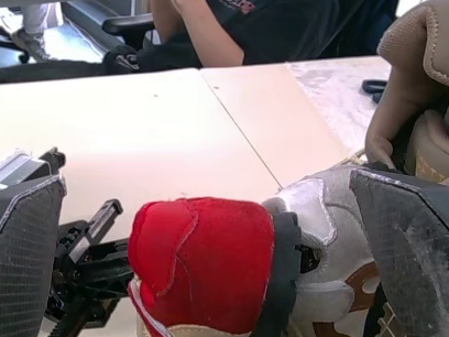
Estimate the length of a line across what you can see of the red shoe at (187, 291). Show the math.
True size ≈ 6.8 cm
Edges: (130, 291), (295, 291)
Size in pixels = 295 - 130 = 165 px
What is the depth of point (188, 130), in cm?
59.4
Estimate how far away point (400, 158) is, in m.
0.216
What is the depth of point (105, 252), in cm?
28.6
